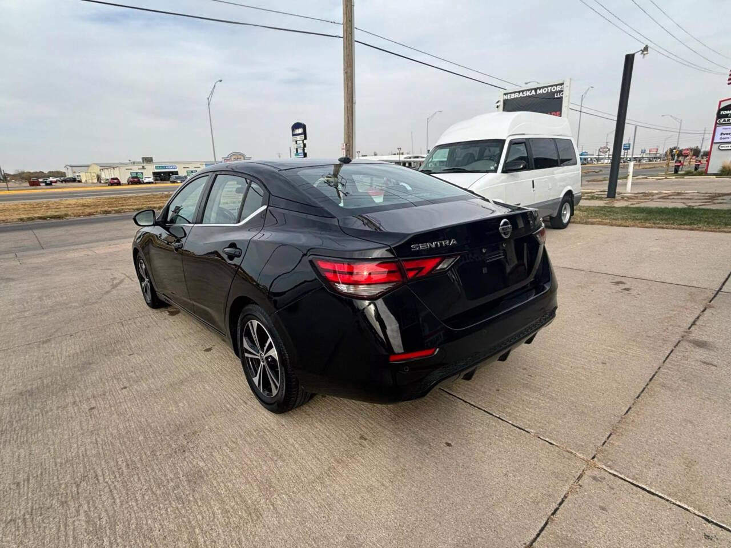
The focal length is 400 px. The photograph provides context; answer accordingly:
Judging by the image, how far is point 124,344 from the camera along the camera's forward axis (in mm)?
3781

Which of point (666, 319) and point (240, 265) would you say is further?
point (666, 319)

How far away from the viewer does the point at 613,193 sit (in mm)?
15562

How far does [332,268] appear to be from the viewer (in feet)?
6.41

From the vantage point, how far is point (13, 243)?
10.3 metres

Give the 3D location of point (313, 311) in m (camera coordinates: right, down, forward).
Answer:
(-0.26, 0.19, 2.03)

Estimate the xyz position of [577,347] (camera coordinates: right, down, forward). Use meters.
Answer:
(1.74, 0.60, 3.29)

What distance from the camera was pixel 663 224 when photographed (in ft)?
27.3

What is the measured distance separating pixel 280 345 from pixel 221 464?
71 centimetres

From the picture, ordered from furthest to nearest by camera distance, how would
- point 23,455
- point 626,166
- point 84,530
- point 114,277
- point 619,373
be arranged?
point 626,166 > point 114,277 > point 619,373 > point 23,455 > point 84,530

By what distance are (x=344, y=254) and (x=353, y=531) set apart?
1.24 m

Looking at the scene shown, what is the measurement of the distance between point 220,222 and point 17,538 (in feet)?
6.68

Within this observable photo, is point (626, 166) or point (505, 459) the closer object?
point (505, 459)

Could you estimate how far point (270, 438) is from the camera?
2395 mm

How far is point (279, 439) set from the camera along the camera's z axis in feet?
7.82

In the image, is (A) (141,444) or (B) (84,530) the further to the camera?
(A) (141,444)

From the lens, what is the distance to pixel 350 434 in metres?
2.42

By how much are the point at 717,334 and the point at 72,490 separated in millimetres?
4666

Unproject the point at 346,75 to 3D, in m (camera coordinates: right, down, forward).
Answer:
(-0.57, -6.06, 12.21)

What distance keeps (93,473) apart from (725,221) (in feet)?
36.2

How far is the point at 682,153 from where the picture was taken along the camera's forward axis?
227 ft

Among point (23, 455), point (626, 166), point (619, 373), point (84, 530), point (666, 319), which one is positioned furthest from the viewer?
point (626, 166)

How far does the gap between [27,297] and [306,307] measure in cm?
546
